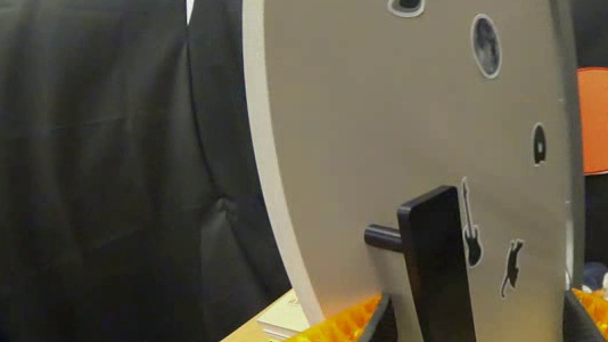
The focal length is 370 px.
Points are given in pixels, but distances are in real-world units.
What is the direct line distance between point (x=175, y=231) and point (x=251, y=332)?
1.5 ft
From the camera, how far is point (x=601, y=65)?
1.9 ft
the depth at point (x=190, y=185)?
4.1 ft
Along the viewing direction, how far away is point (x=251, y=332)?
3.0 ft
